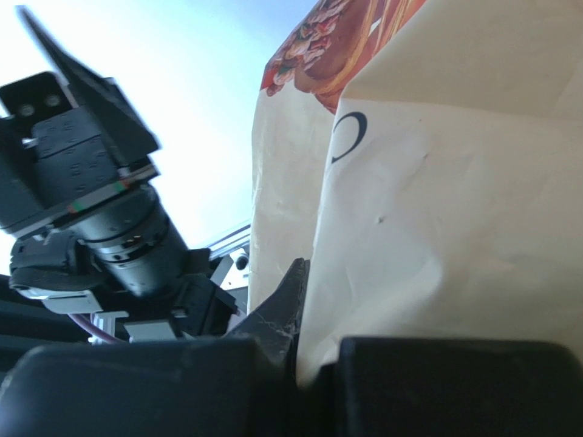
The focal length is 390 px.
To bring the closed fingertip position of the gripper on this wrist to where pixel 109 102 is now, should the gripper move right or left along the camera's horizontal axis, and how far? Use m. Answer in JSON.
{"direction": "left", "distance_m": 0.098}

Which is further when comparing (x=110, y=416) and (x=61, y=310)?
(x=61, y=310)

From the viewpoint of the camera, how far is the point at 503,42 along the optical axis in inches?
3.55

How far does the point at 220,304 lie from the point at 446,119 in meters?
0.302

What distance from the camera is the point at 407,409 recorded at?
30 mm

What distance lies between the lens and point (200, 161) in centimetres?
62.5

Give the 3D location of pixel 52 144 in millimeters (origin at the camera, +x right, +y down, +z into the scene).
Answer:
(-145, -45, 246)

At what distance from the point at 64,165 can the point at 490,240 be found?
229 mm

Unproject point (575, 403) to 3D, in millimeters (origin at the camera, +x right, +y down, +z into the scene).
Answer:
(22, 15, 29)

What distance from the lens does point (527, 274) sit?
62mm

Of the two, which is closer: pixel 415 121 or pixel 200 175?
pixel 415 121

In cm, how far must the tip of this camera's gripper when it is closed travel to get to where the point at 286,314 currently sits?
6.2

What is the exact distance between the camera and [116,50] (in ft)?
1.487

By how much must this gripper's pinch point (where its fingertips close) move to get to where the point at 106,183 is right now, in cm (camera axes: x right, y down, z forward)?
(-10.8, -3.5, 6.6)

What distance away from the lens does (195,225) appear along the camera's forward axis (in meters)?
0.762

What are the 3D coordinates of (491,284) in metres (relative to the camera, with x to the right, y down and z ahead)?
(0.034, 0.011, 0.063)

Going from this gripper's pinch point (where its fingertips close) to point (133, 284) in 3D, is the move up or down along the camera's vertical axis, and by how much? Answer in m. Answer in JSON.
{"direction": "down", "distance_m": 0.033}

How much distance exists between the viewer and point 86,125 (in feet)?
0.838

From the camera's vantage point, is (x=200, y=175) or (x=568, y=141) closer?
(x=568, y=141)

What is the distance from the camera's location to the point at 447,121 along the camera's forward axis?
0.269ft

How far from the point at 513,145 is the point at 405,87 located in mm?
33

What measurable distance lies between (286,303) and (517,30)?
0.087m

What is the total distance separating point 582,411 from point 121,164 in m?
0.224

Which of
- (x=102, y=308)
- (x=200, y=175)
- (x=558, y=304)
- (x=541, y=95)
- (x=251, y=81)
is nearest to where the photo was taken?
(x=558, y=304)

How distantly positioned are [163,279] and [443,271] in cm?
27.6

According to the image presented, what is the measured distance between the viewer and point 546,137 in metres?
0.072

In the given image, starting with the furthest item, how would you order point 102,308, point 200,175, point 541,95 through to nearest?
point 200,175, point 102,308, point 541,95
